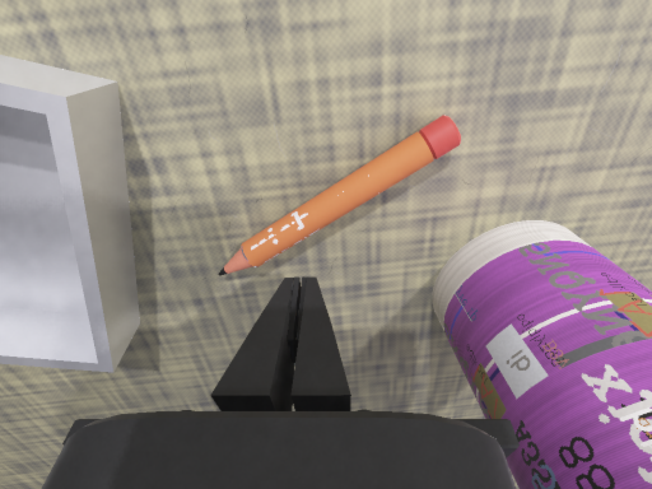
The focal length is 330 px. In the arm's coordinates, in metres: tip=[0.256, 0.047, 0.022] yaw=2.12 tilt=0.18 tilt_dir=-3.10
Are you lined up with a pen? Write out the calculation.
Pen: at (348, 194)
Spot straight below the gripper: (301, 253)
Gap right in the image: about 0.017 m
Gap up in the image: about 0.030 m
Image right, in the arm's axes = (cos(yaw), sin(yaw)) = (cos(2.12), sin(2.12)) = (-0.522, 0.853)
Image up, in the arm's axes = (-sin(yaw), cos(yaw)) = (-0.853, -0.522)
Move = gap right * image right + gap up * image up = 0.017 * (-0.522, 0.853) + 0.030 * (-0.853, -0.522) = (-0.034, -0.001) m
New position = tip + move = (0.256, 0.047) + (-0.034, -0.001) = (0.222, 0.046) m
Distance to move = sqrt((-0.034)^2 + (-0.001)^2) = 0.034 m
Lined up (within 0.02 m)? 0.034 >= 0.02, so no
